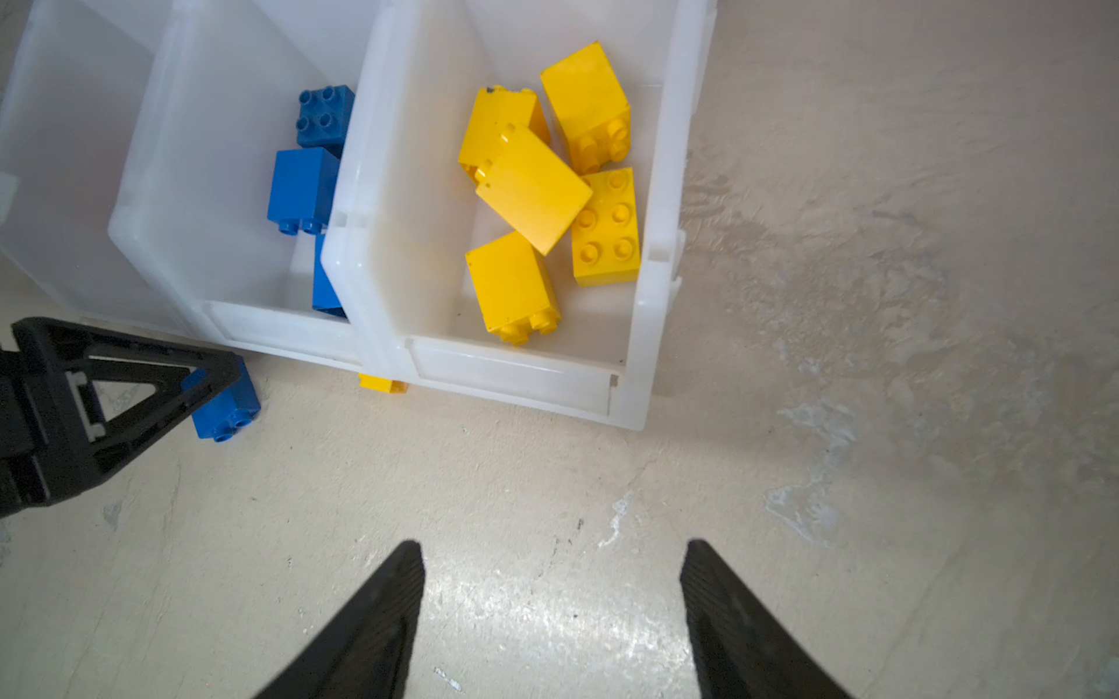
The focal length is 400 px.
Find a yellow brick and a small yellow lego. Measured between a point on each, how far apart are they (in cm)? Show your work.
Yellow brick: pixel (604, 229), depth ~ 18.8 cm
Small yellow lego: pixel (507, 265), depth ~ 18.4 cm
Gap across the image ~ 4.9 cm
Depth gap = 18.8 - 18.4 = 0.4 cm
Straight-line distance = sqrt(gap across the image**2 + depth gap**2) = sqrt(4.9**2 + 0.4**2) = 4.9 cm
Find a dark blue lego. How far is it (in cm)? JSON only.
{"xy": [231, 411], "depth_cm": 23.3}
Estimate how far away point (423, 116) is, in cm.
16.9
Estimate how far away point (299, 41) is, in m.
0.229
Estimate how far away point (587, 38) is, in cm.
19.1
